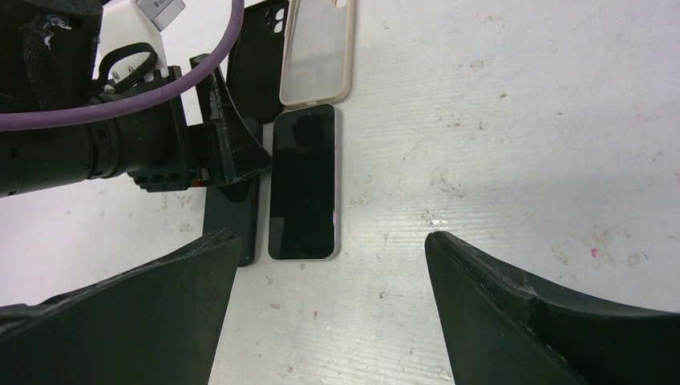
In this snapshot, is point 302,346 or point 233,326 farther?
point 233,326

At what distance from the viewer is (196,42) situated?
17.90 inches

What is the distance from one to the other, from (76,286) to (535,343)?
21.40 inches

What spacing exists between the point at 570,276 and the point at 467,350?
0.561 ft

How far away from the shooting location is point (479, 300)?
3.74 inches

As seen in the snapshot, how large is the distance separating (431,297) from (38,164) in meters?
0.265

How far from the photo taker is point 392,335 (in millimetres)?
268

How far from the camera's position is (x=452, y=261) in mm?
116

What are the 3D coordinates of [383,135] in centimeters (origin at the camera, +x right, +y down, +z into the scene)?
(4.1, -5.0, 31.0)

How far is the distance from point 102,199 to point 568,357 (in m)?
0.540

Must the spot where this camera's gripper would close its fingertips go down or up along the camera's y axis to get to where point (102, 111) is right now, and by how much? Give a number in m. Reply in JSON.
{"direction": "up", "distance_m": 0.061}

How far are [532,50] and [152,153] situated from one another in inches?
11.85

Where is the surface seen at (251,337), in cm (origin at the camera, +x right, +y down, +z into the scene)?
(-7.9, 13.4, 32.0)

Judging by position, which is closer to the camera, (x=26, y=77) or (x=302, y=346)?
(x=26, y=77)

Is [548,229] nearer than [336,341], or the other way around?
[548,229]

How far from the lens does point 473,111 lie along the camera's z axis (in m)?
0.281

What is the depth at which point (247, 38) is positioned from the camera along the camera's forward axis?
1.344ft

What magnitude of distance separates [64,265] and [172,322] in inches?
19.92

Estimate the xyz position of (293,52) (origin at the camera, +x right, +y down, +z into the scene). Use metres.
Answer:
(-0.047, -0.150, 0.375)

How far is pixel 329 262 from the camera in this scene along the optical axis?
30.4 cm

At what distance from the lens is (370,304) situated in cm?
28.1

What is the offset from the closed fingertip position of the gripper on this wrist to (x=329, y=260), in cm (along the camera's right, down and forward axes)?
(-0.4, 4.1, 15.5)

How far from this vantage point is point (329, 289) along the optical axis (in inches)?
11.75

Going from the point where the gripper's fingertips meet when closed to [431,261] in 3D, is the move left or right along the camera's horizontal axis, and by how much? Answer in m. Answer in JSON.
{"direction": "right", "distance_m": 0.041}

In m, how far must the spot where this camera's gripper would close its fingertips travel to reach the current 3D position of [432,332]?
0.156

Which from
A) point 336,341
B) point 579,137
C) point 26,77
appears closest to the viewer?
point 26,77

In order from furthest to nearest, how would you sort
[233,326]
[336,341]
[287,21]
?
1. [287,21]
2. [233,326]
3. [336,341]
